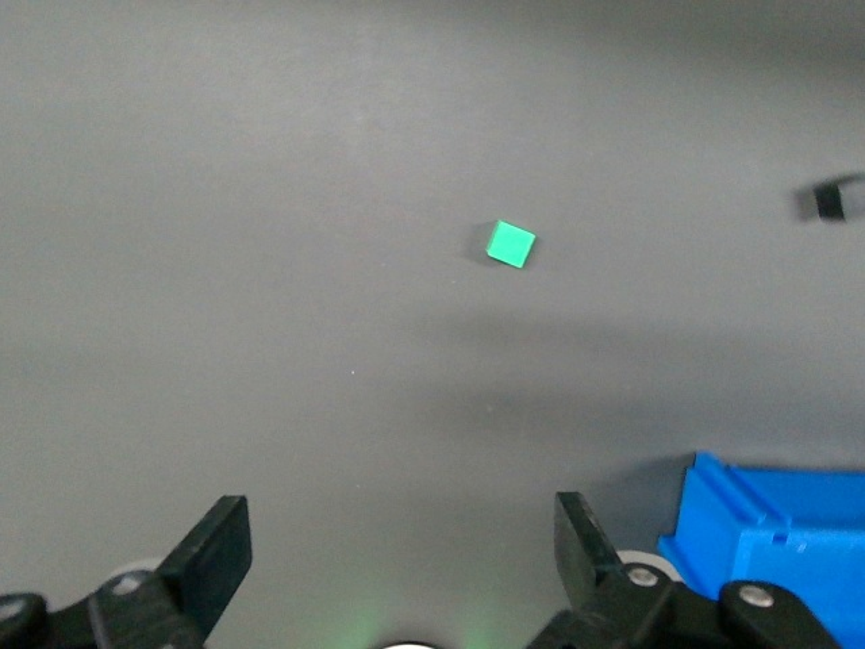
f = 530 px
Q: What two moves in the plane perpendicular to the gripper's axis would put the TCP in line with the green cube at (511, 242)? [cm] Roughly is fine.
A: Right 8 centimeters, up 12 centimeters
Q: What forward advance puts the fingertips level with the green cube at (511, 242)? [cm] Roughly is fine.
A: 37 centimeters
